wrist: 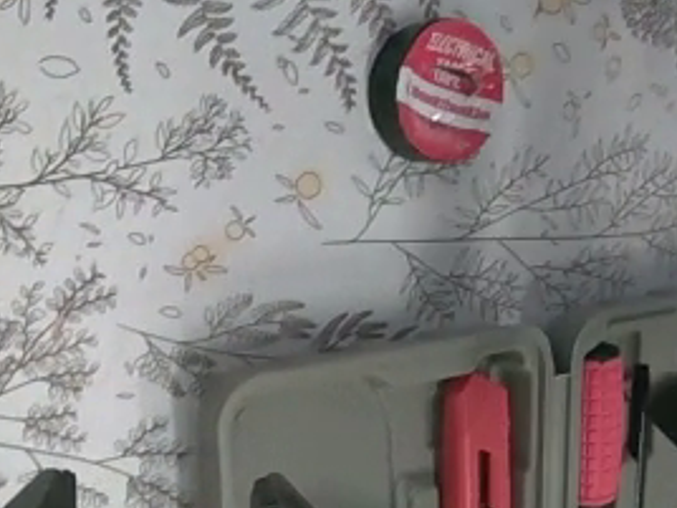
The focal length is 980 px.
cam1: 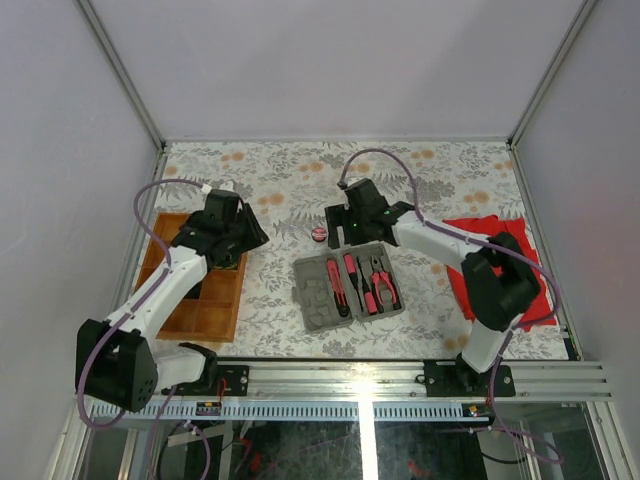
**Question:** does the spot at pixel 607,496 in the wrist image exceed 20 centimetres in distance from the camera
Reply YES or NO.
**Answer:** YES

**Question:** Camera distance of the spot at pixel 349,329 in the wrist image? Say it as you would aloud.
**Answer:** Thirty-one centimetres

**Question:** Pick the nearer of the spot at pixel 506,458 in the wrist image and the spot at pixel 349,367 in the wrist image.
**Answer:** The spot at pixel 349,367 in the wrist image

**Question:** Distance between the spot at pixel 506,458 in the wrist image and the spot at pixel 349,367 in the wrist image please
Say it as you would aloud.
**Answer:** Eight centimetres

